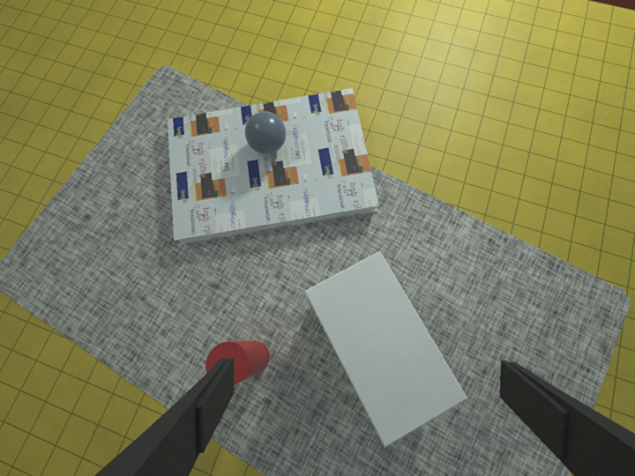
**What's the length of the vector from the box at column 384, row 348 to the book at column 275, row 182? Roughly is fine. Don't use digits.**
Nineteen centimetres

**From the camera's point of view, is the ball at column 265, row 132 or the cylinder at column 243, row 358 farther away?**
The ball

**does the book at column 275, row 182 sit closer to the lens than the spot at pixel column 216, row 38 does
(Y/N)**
Y

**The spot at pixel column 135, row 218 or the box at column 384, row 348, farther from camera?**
The spot at pixel column 135, row 218

